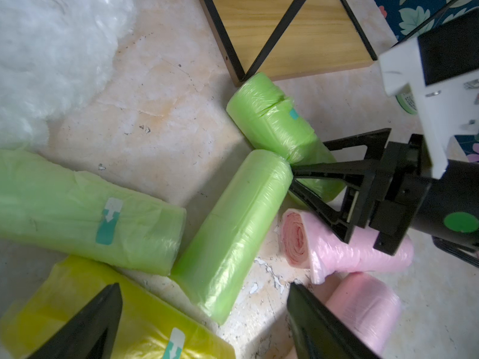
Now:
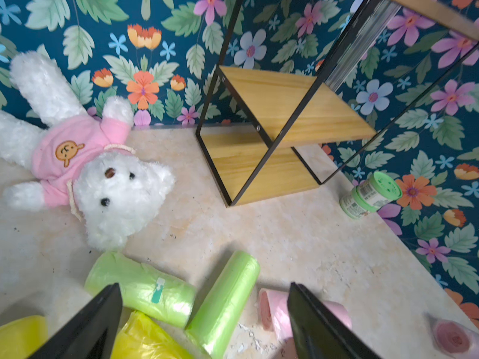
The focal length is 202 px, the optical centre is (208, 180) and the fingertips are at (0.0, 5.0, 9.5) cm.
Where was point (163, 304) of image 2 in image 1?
[120, 243]
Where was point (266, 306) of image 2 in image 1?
[294, 232]
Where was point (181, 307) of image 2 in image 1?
[159, 244]
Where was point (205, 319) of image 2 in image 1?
[202, 262]
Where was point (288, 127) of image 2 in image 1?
out of view
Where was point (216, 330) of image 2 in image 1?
[220, 278]
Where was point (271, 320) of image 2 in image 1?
[305, 254]
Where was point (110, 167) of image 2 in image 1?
out of view
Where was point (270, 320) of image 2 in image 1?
[301, 253]
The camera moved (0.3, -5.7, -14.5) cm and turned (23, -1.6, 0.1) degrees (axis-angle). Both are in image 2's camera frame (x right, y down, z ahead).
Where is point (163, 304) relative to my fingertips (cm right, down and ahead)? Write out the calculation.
In image 1: (120, 243)
Lens distortion: small
With the camera's turn undone = (120, 243) rotated by (-23, 1.6, -0.1) degrees = (106, 350)
Disparity in x = 106 - 163 = -57 px
Pixels from centre = 106 - 208 = -102 px
Depth = (focal length * move right - pixels from centre * move ahead) / disparity = (202 * 0.3 - (-102) * (-14.5)) / (-57) = (60.6 - 1479) / (-57) = -1418.4 / (-57) = 24.9 cm
Right of the camera ~ -5.6 cm
Down from the camera ~ 14.3 cm
Offset = (right, down, depth) - fingertips = (-5.6, 14.3, 24.9) - (0.0, 5.0, 9.5) = (-5.6, 9.3, 15.4) cm
Between the fingers? no
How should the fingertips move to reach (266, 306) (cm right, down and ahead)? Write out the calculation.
In image 1: (294, 232)
Lens distortion: small
With the camera's turn undone = (294, 232) rotated by (-23, 1.6, -0.1) degrees = (321, 336)
Disparity in x = 321 - 266 = 55 px
Pixels from centre = 321 - 208 = 113 px
Depth = (focal length * move right - pixels from centre * move ahead) / disparity = (202 * 0.3 - 113 * (-14.5)) / 55 = (60.6 - (-1638.5)) / 55 = 1699.1 / 55 = 30.9 cm
Right of the camera ~ 8.9 cm
Down from the camera ~ 18.0 cm
Offset = (right, down, depth) - fingertips = (8.9, 18.0, 30.9) - (0.0, 5.0, 9.5) = (8.9, 13.0, 21.4) cm
Between the fingers? no
